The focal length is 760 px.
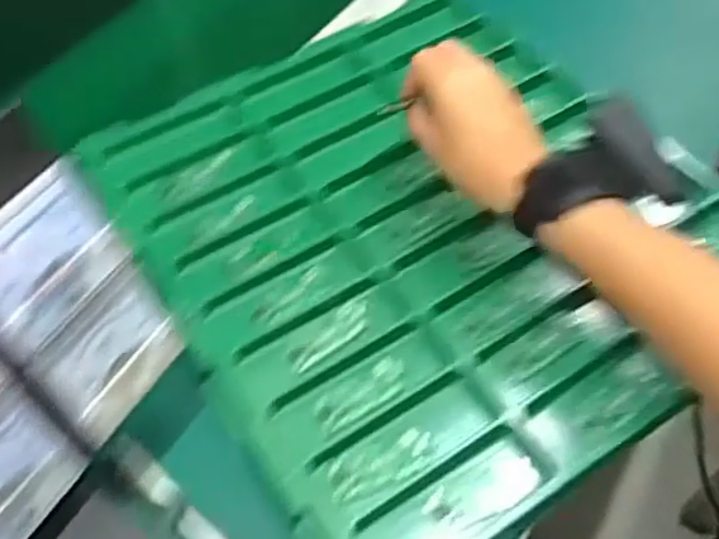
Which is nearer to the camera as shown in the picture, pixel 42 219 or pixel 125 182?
pixel 42 219

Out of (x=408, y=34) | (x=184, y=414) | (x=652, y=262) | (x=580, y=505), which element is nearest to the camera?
(x=652, y=262)

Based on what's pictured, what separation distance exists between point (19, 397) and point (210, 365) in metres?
0.147

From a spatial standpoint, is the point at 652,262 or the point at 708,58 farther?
the point at 708,58

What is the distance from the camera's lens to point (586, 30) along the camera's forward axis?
0.995 m

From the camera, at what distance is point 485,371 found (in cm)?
46.8

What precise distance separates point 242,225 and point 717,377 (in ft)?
1.005

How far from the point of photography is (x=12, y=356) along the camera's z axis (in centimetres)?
31.7

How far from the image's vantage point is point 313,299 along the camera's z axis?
1.635ft

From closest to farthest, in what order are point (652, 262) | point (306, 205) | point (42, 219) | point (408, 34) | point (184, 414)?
point (42, 219)
point (652, 262)
point (184, 414)
point (306, 205)
point (408, 34)

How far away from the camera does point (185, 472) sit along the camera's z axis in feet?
1.439

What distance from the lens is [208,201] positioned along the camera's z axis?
0.546m

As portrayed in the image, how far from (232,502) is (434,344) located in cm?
15.1

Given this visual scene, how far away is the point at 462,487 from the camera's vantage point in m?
0.424

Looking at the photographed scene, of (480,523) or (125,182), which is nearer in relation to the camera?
(480,523)

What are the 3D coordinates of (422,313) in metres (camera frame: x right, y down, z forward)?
(0.039, 0.027, 0.488)

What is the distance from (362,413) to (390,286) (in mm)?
90

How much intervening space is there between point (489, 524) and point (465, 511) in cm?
1.4

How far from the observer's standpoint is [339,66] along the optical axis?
624mm

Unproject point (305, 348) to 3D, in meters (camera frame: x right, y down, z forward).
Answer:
(-0.034, 0.049, 0.478)

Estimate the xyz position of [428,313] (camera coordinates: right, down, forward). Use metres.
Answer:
(0.043, 0.027, 0.487)

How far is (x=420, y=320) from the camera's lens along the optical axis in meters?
0.486

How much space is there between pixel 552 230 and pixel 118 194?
0.308 m
